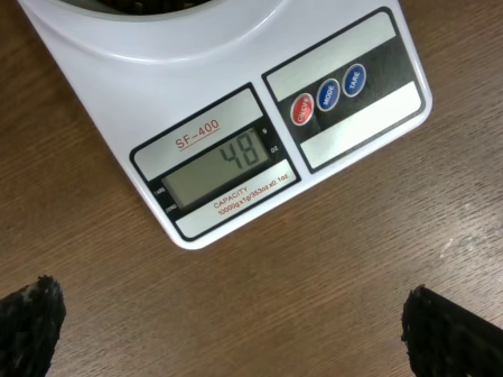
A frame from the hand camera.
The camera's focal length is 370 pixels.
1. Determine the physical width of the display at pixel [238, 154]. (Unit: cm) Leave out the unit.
1.7
